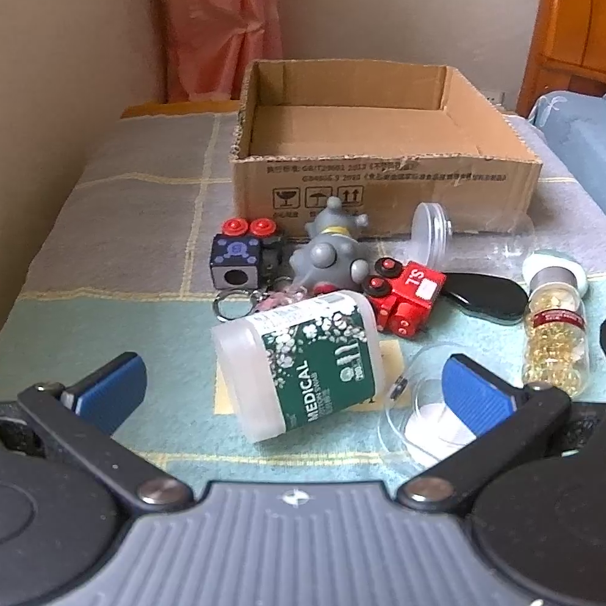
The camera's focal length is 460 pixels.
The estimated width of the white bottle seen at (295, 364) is 8.3 centimetres.
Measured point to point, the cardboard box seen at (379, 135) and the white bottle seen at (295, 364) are 33.1 centimetres apart.
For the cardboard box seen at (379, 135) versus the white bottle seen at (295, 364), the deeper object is the cardboard box.
